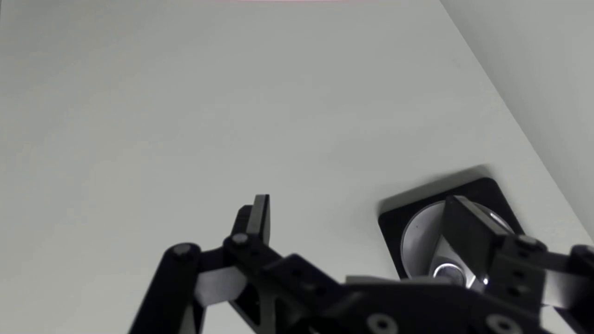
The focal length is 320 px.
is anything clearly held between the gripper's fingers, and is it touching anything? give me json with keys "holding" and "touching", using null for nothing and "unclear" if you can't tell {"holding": null, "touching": "unclear"}
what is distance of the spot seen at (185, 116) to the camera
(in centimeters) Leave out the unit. 36.1
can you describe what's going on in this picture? a black gripper reaches in from the bottom over a big, mostly bare pale grey surface. on the right, one finger is in front of a black item with a shiny silver round part. a thin pinkish line shows at the very top edge.
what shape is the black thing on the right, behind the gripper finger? it looks like a square with rounded corners, though the gripper hides part of it.
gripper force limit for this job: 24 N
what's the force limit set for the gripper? 24 N
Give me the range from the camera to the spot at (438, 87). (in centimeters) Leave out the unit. 26.8
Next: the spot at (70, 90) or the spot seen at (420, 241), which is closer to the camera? spot seen at (420, 241)
